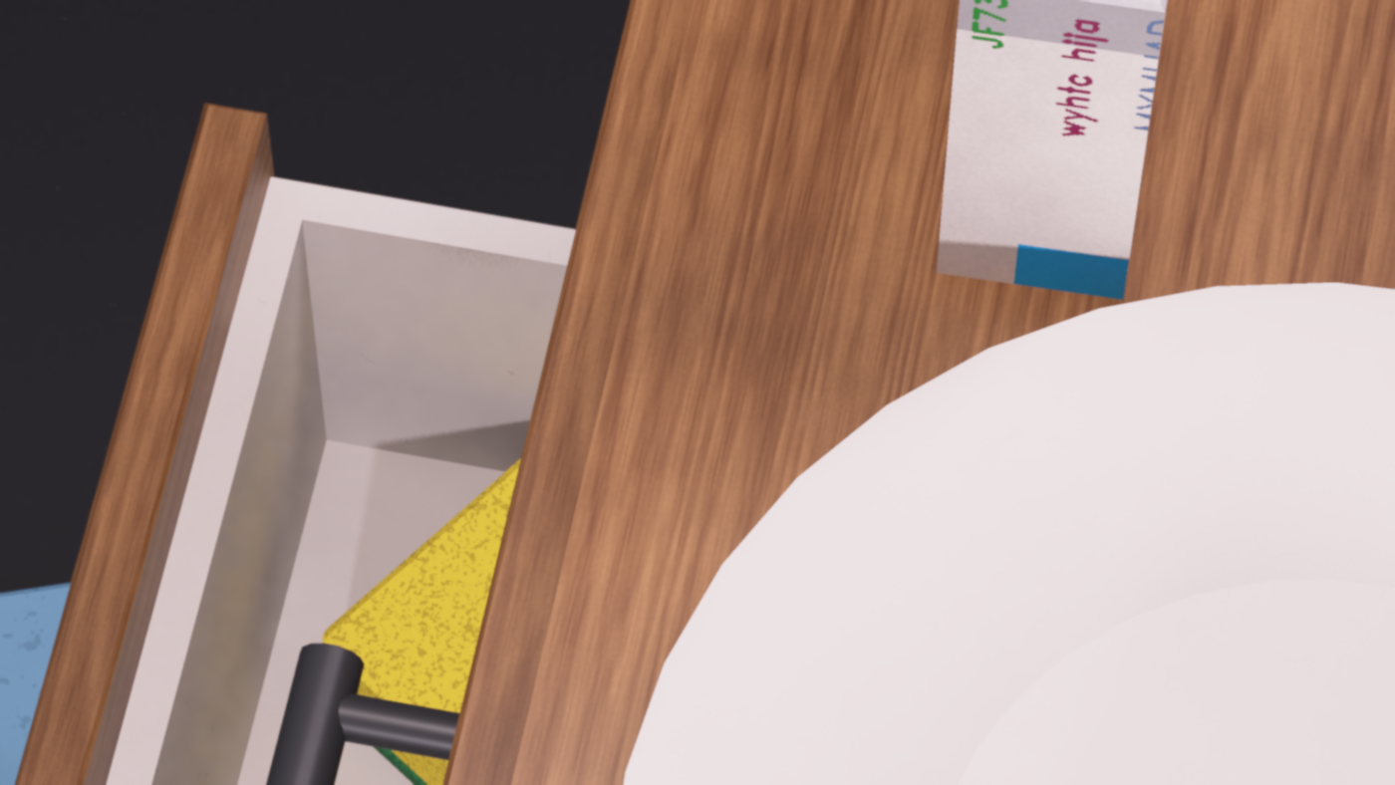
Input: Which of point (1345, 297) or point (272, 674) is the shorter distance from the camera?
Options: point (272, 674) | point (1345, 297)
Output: point (1345, 297)
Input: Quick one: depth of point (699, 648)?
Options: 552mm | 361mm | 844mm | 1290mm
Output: 844mm
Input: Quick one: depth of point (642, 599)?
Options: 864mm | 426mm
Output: 864mm
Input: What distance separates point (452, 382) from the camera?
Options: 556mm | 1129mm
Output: 1129mm
